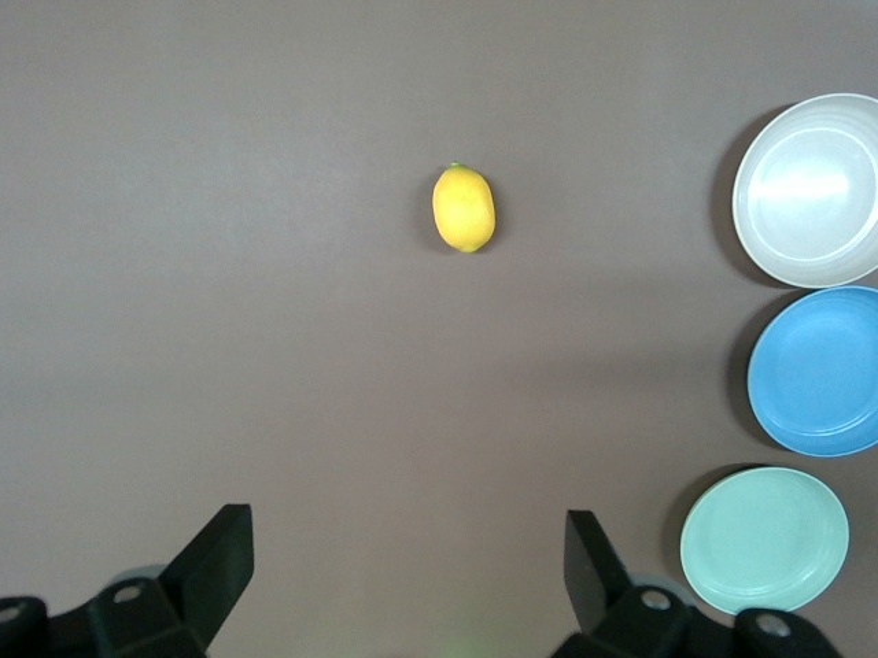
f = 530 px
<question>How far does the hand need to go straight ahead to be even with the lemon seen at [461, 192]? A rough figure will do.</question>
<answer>38 cm</answer>
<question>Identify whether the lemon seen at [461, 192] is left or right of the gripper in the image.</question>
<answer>Right</answer>
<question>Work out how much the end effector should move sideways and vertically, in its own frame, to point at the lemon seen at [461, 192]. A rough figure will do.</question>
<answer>3 cm to the right / 17 cm up</answer>
